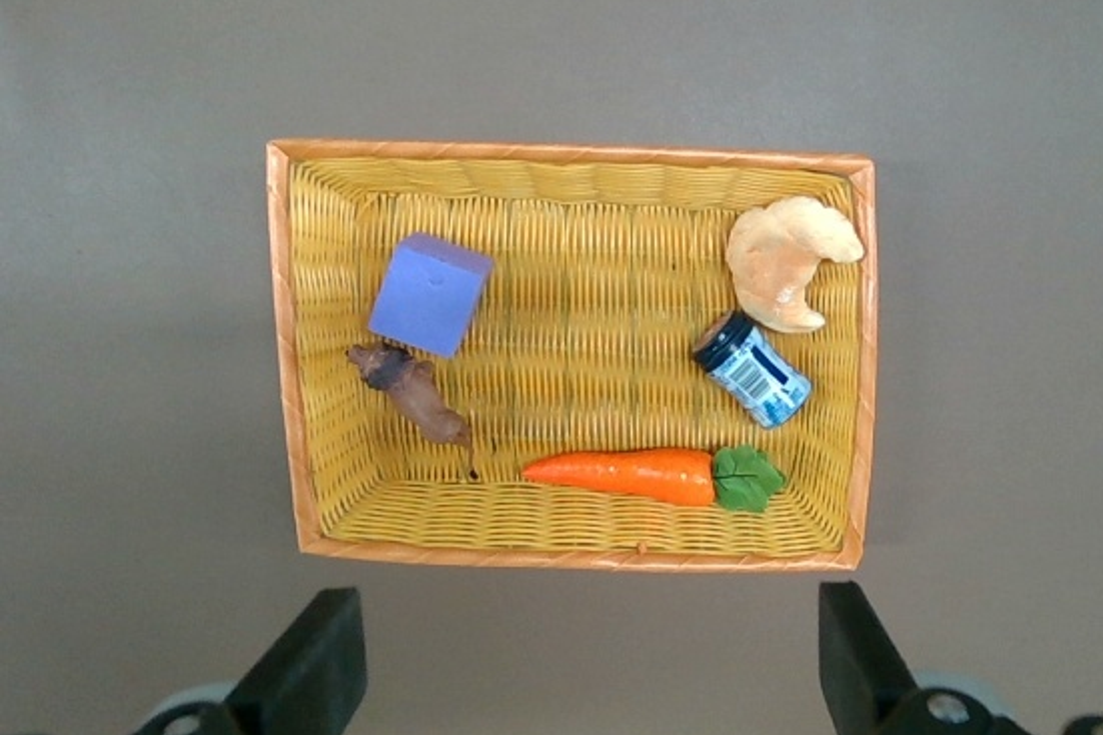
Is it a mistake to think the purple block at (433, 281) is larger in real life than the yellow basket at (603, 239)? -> Yes
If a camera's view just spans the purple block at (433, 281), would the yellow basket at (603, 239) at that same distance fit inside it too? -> No
